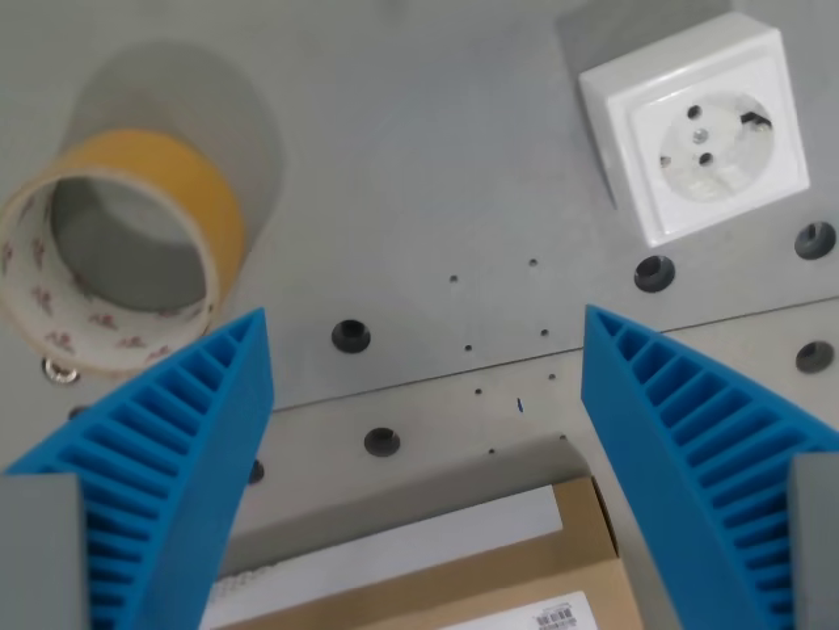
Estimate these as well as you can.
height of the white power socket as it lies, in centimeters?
5.1 centimeters

